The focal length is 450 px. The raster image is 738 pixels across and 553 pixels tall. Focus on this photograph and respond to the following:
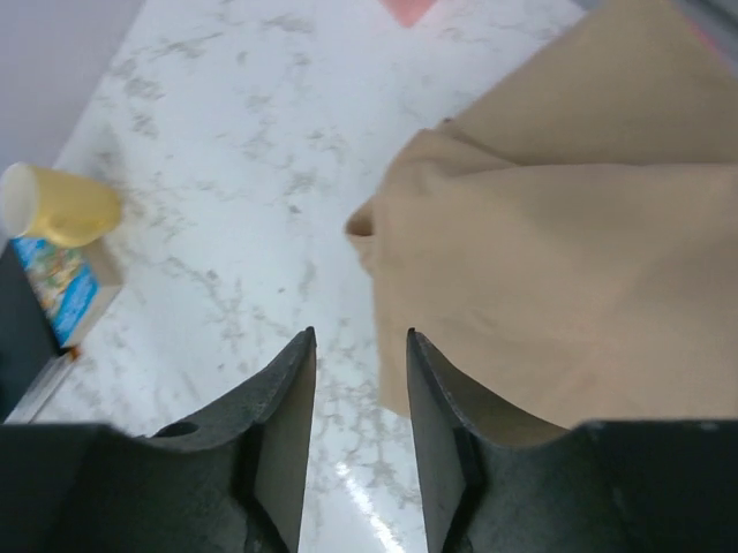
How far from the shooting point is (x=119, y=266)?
1.865ft

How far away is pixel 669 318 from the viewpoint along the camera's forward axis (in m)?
0.25

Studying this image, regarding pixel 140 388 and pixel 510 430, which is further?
pixel 140 388

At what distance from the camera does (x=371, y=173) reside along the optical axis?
1.317ft

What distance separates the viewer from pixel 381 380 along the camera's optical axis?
0.36 metres

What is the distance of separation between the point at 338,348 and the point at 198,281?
0.626ft

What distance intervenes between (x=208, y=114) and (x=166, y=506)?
1.686 ft

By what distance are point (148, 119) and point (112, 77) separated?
0.09 m

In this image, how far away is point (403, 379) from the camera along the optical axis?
1.135ft

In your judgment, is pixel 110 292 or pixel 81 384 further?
pixel 81 384

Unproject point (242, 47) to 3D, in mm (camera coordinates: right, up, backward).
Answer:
(-130, 240, -467)

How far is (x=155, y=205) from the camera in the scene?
1.752ft

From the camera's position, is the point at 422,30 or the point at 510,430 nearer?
the point at 510,430

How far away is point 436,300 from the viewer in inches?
12.09

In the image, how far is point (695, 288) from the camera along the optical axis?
246mm

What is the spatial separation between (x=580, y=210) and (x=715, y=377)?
11.5 centimetres

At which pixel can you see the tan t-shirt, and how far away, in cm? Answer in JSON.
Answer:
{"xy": [554, 254], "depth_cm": 25.9}

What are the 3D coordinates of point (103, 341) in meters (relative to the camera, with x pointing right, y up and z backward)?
(-0.346, -0.084, -0.587)
